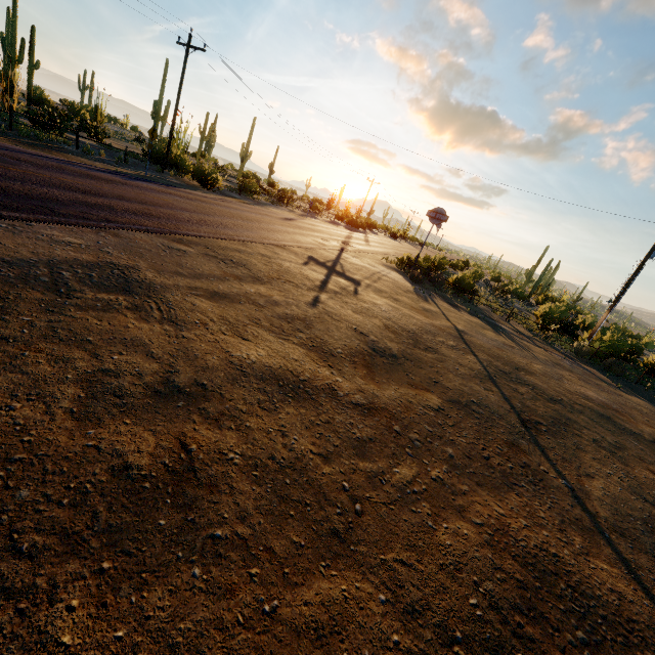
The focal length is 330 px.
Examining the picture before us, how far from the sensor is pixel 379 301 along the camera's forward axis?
11.7 metres

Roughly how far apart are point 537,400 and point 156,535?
9.50 m

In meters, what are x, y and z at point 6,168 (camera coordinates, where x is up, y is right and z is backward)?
(4.24, -8.56, -8.73)

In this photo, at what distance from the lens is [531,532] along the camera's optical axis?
414 centimetres

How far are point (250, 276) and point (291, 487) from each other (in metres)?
6.24

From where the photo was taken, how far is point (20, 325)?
372cm

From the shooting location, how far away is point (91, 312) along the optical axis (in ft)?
14.7

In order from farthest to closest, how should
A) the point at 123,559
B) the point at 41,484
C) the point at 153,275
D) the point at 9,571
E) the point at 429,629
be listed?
the point at 153,275 > the point at 429,629 > the point at 41,484 > the point at 123,559 > the point at 9,571

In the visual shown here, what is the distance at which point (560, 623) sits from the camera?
10.5 ft

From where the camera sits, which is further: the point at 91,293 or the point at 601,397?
the point at 601,397

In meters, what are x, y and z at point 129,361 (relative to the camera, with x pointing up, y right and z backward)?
(-0.40, -2.33, -3.85)

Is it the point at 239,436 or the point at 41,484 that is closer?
the point at 41,484

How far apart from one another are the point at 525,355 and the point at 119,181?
1771 cm

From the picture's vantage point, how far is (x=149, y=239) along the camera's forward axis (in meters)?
8.09

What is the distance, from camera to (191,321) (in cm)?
524

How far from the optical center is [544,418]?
7.95 metres

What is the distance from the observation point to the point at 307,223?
1087 inches

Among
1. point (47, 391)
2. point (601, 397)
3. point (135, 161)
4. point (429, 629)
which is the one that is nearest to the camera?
point (429, 629)

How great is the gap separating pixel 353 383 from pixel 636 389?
1908 cm

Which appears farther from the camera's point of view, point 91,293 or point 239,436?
point 91,293

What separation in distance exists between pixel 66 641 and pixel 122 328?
11.2ft

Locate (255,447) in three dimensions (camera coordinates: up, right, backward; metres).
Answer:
(-1.31, -0.79, -3.57)

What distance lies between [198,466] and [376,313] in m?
7.72
